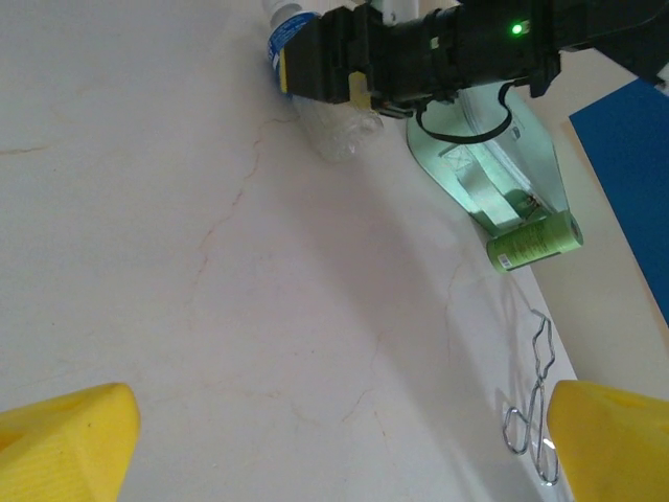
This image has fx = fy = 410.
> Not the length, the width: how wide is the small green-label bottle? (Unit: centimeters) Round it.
5 centimetres.
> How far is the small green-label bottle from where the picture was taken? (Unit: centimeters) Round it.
51 centimetres.
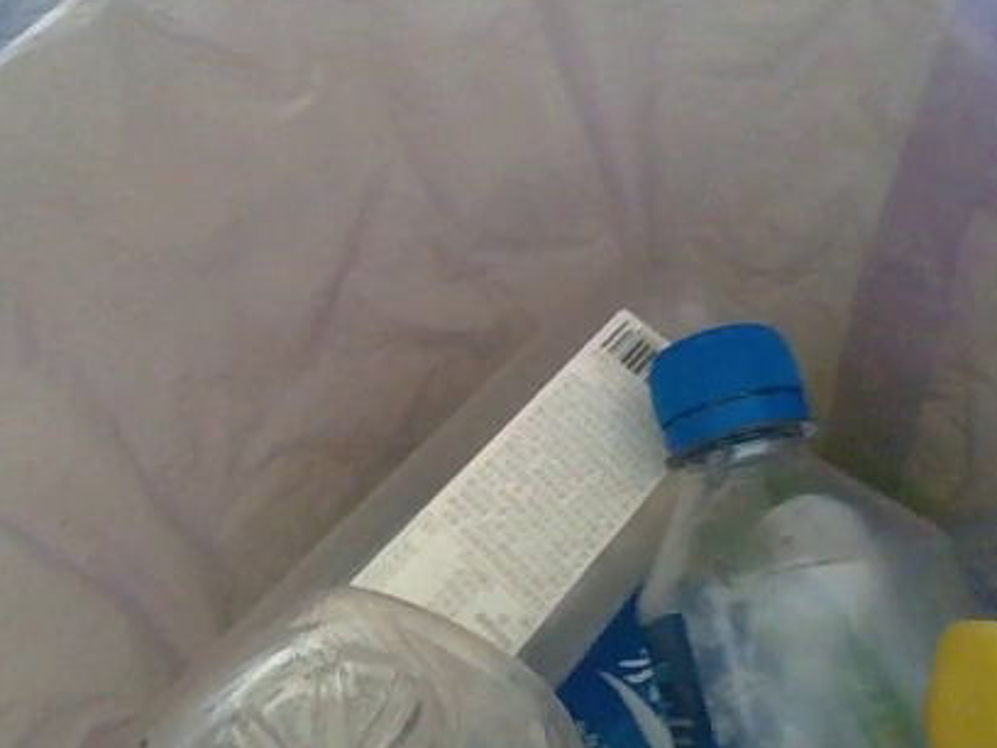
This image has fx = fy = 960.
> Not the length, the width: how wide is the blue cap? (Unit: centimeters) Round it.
3 centimetres.
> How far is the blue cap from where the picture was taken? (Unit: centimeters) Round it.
18 centimetres.
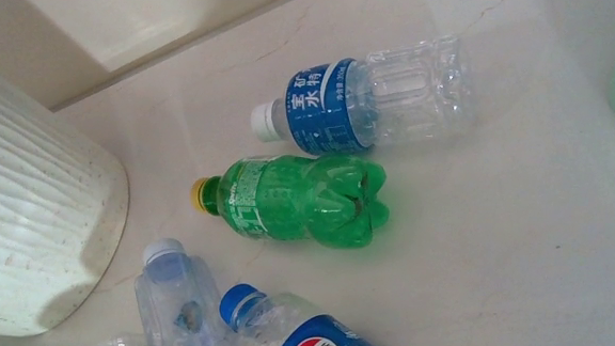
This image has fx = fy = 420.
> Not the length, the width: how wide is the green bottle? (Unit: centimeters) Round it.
5 centimetres.
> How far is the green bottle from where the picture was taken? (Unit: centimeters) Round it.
26 centimetres.
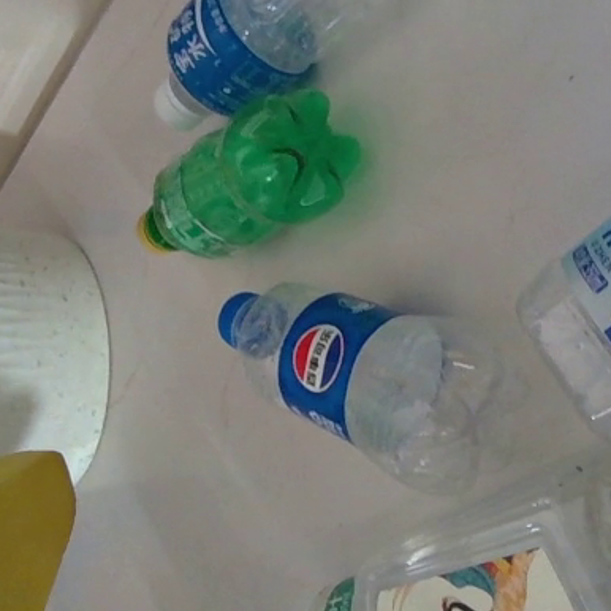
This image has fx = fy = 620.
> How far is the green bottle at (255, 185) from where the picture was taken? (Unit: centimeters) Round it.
27 centimetres.
